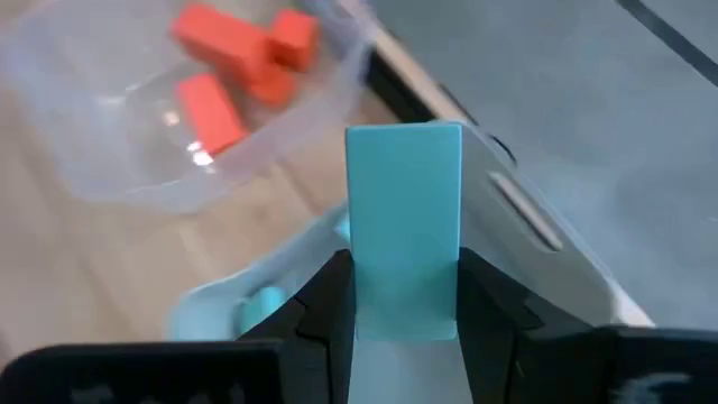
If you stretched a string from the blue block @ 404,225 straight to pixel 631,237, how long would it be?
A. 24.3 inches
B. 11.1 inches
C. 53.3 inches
C

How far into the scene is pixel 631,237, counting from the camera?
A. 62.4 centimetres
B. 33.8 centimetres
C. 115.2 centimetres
C

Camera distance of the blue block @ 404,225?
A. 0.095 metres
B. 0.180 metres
A

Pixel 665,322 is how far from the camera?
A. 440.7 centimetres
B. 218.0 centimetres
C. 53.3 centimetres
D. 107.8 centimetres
D

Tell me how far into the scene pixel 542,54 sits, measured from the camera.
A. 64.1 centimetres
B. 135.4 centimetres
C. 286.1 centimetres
B

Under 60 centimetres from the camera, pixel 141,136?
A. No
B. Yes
B

